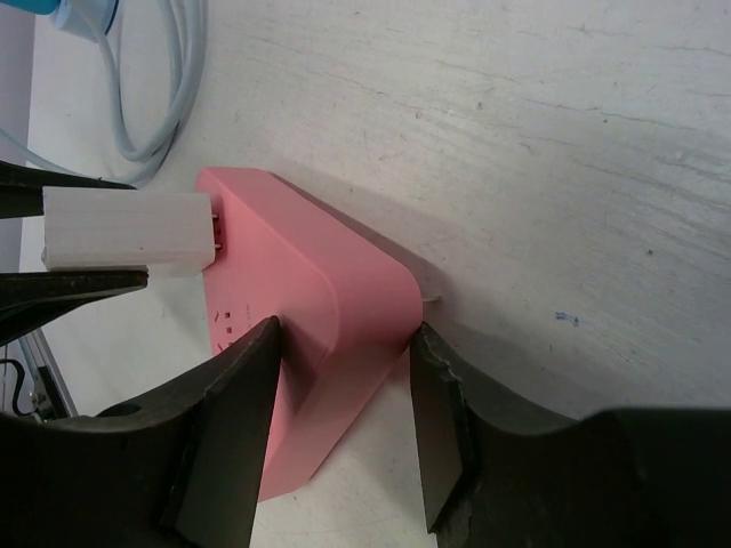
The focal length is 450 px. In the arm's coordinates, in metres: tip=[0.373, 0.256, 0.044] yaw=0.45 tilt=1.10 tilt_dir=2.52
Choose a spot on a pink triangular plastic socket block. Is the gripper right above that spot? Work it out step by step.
Pink triangular plastic socket block: pixel (290, 263)
Going straight down, the gripper lands at: (346, 330)
Offset right in the image ≈ -0.003 m
Offset up in the image ≈ 0.021 m
Image right, in the arm's axes = (cos(yaw), sin(yaw)) = (cos(0.45), sin(0.45)) = (0.900, 0.435)
Image up, in the arm's axes = (-sin(yaw), cos(yaw)) = (-0.435, 0.900)
Move = offset right * image right + offset up * image up = -0.003 * (0.900, 0.435) + 0.021 * (-0.435, 0.900) = (-0.012, 0.018) m
New position = tip + move = (0.373, 0.256) + (-0.012, 0.018) = (0.361, 0.274) m
Length of the move = sqrt((-0.012)^2 + 0.018^2) = 0.022 m
Lined up (within 0.02 m)? 0.022 >= 0.02, so no
